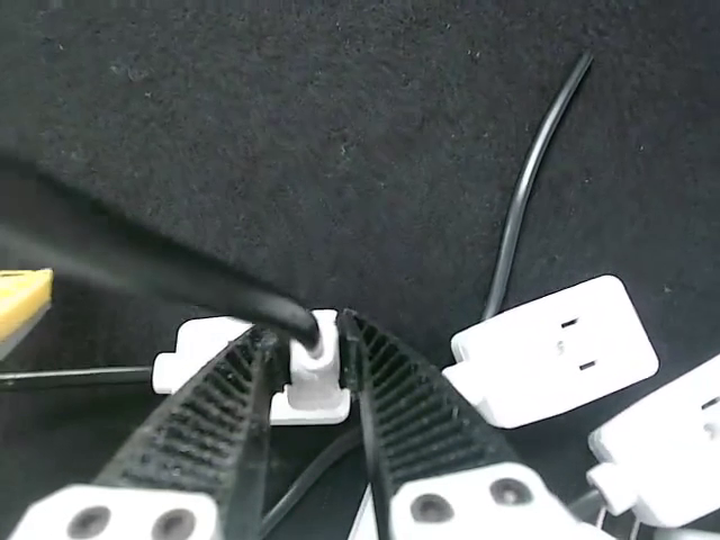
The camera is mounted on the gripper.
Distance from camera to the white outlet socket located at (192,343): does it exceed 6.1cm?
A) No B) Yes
B
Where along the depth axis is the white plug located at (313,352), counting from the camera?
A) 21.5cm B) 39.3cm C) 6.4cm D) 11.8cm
D
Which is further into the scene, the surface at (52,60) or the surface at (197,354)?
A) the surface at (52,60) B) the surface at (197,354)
A
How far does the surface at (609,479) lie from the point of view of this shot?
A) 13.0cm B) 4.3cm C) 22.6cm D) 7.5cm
A
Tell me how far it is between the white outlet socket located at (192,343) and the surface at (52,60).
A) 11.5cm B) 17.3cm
A
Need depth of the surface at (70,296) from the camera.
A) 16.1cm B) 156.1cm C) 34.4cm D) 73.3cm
A
